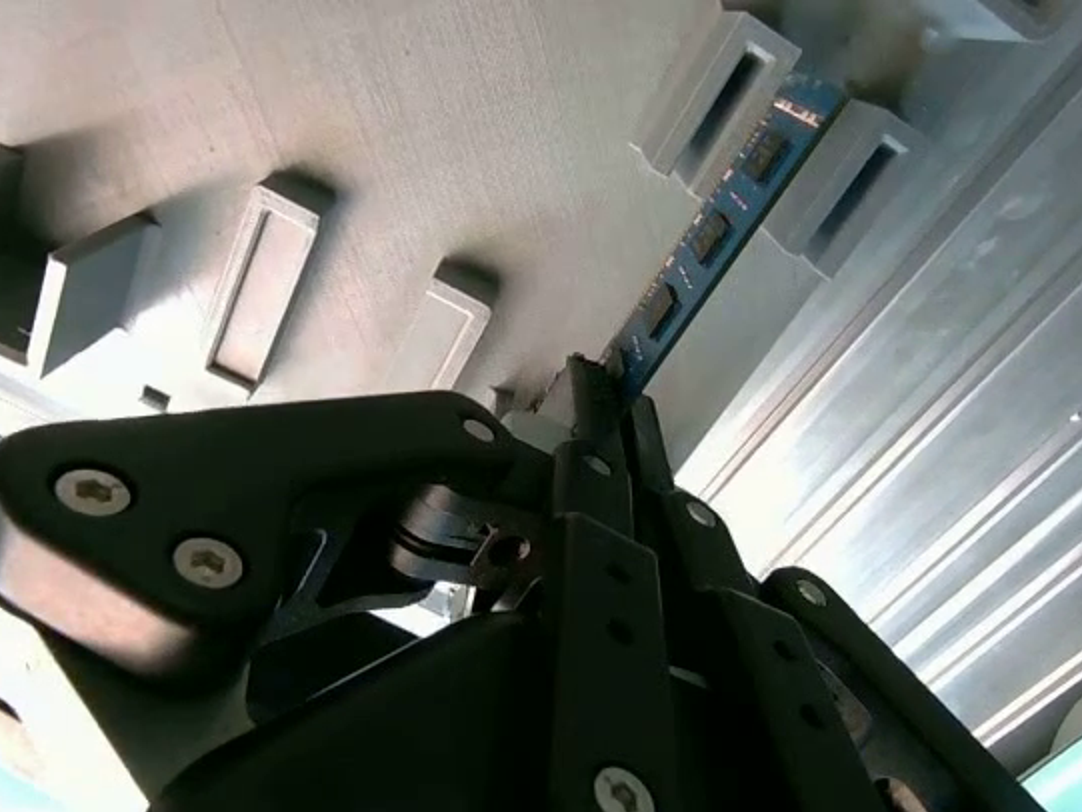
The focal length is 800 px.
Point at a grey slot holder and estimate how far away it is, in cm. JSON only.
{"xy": [287, 209], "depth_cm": 19.0}
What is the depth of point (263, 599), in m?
0.07
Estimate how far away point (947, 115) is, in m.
0.19
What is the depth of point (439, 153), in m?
0.19
